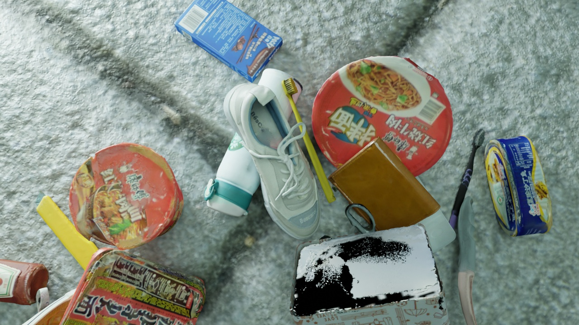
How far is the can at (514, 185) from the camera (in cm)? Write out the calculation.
Edge pixels: (506, 138), (530, 234)
Actual size across the view ≈ 14.7 cm
Apparent size = √((530 − 506)² + (234 − 138)²) = 99 px
Focal length ≈ 420 px
Distance from the camera = focal length × actual size / apparent size = 420 × 14.7 / 99 = 62.4 cm
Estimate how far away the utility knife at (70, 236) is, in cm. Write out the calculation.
Edge pixels: (40, 198), (91, 259)
Actual size across the view ≈ 11.6 cm
Apparent size = √((91 − 40)² + (259 − 198)²) = 80 px
Distance from the camera = focal length × actual size / apparent size = 420 × 11.6 / 80 = 60.9 cm
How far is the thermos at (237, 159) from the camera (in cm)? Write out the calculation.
Edge pixels: (284, 71), (221, 213)
Actual size across the view ≈ 23.1 cm
Apparent size = √((284 − 221)² + (213 − 71)²) = 155 px
Distance from the camera = focal length × actual size / apparent size = 420 × 23.1 / 155 = 62.6 cm
